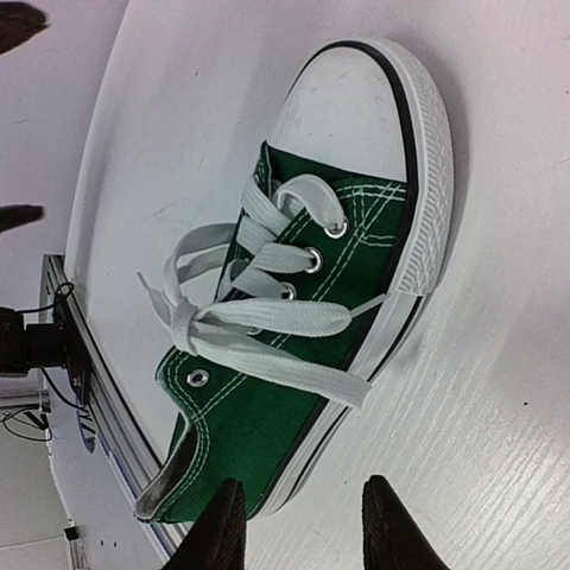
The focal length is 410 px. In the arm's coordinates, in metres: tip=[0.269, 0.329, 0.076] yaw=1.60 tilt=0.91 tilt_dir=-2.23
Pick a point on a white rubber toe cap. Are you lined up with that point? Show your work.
White rubber toe cap: pixel (339, 119)
Going straight down, the gripper lands at: (449, 422)
Offset right in the image ≈ -0.019 m
Offset up in the image ≈ 0.114 m
Image right, in the arm's axes = (cos(yaw), sin(yaw)) = (cos(1.60), sin(1.60)) = (-0.029, 1.000)
Image up, in the arm's axes = (-sin(yaw), cos(yaw)) = (-1.000, -0.029)
Move = offset right · image right + offset up · image up = -0.019 · (-0.029, 1.000) + 0.114 · (-1.000, -0.029) = (-0.113, -0.022) m
Goal = tip + move = (0.269, 0.329) + (-0.113, -0.022) = (0.156, 0.307) m
Length of the move = √((-0.113)² + (-0.022)²) = 0.115 m
Lined up (within 0.02 m)? 0.115 ≥ 0.02, so no
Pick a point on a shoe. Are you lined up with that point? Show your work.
Shoe: pixel (328, 260)
Going straight down, the gripper lands at: (449, 422)
Offset right in the image ≈ -0.031 m
Offset up in the image ≈ 0.064 m
Image right, in the arm's axes = (cos(yaw), sin(yaw)) = (cos(1.60), sin(1.60)) = (-0.029, 1.000)
Image up, in the arm's axes = (-sin(yaw), cos(yaw)) = (-1.000, -0.029)
Move = offset right · image right + offset up · image up = -0.031 · (-0.029, 1.000) + 0.064 · (-1.000, -0.029) = (-0.063, -0.033) m
Goal = tip + move = (0.269, 0.329) + (-0.063, -0.033) = (0.206, 0.296) m
Length of the move = √((-0.063)² + (-0.033)²) = 0.071 m
Lined up (within 0.02 m)? 0.071 ≥ 0.02, so no
